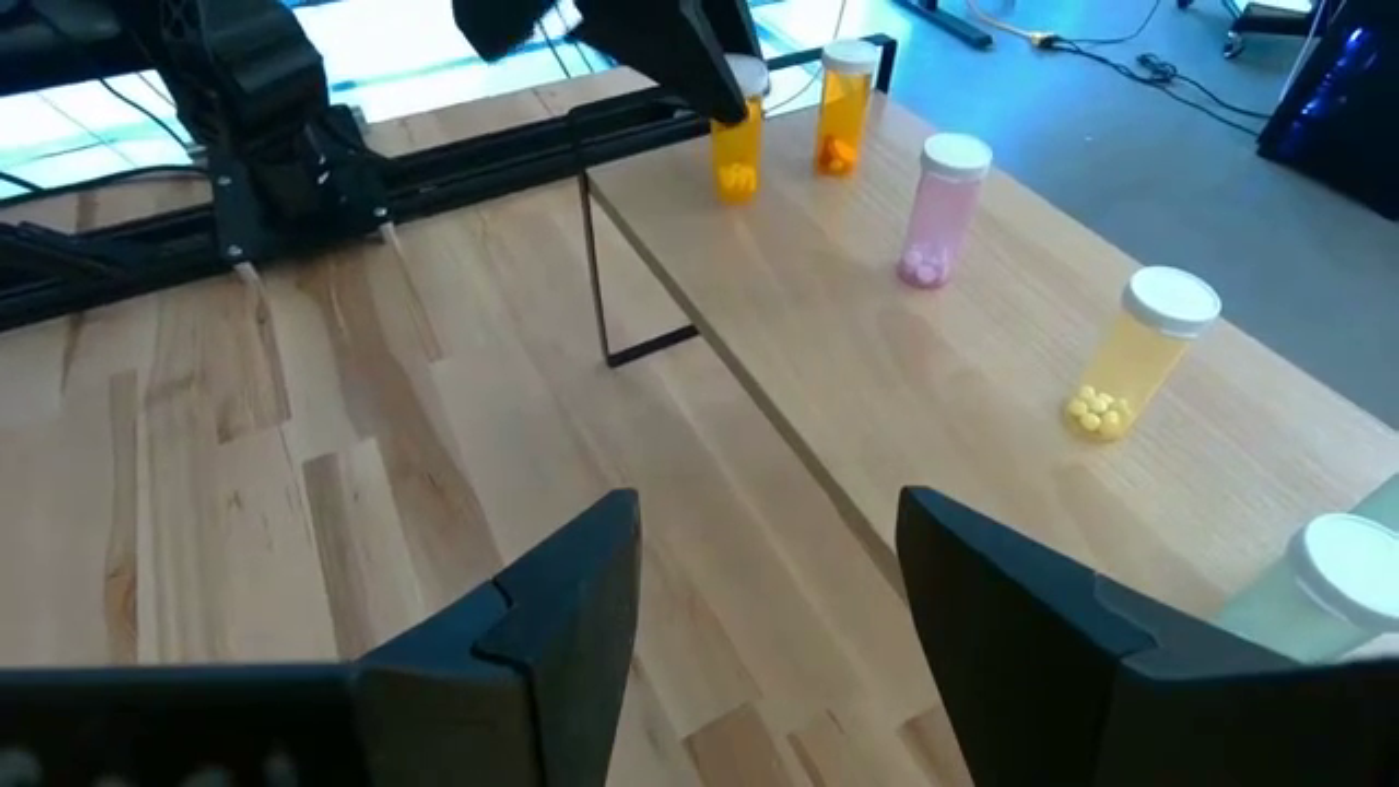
If I put my fingers on the right side of the bottle at (954, 151), from the camera's view, are they between the bottle at (954, 151) and the white cap at (1172, 302)?
A) no
B) yes
B)

Trimming the image from the top edge downward, which of the white cap at (1172, 302) or the bottle at (954, 151) stays visible longer?
A) the bottle
B) the white cap
B)

If a robot asked for the item further left, in the camera's view, chose wrongly, which did it take, the bottle at (954, 151) or the white cap at (1172, 302)?
A) the white cap
B) the bottle
A)

